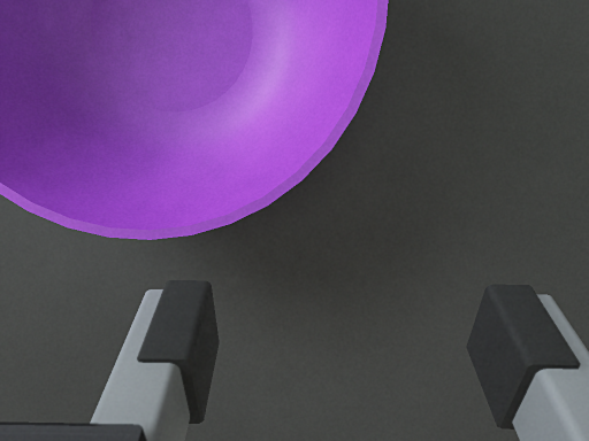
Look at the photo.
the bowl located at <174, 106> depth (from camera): 0.166 metres
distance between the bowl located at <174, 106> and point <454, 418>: 0.173 metres
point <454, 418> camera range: 0.188 metres
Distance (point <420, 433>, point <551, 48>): 0.164 metres
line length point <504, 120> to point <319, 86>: 0.078 metres
